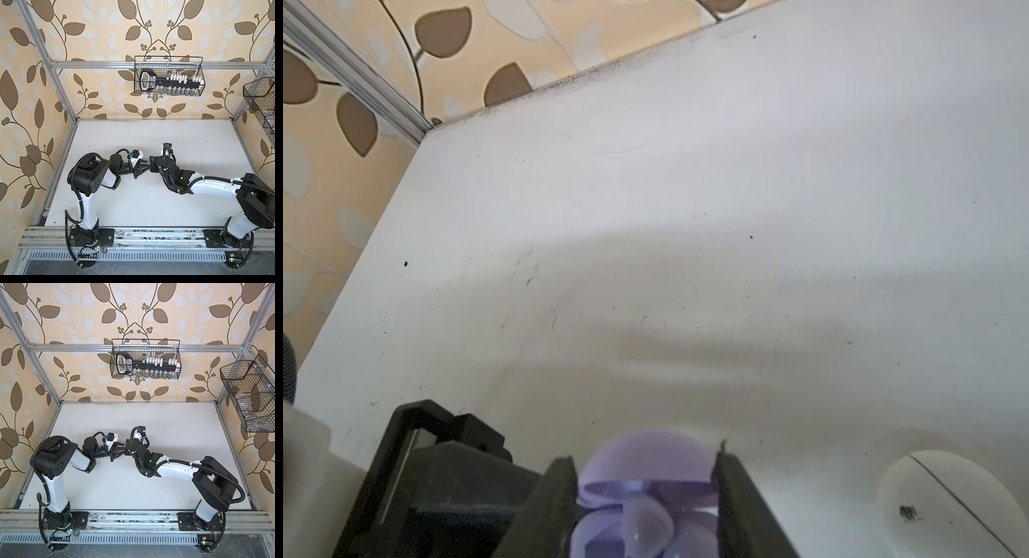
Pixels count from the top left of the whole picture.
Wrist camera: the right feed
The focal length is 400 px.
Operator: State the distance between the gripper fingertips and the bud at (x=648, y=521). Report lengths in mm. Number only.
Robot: 23
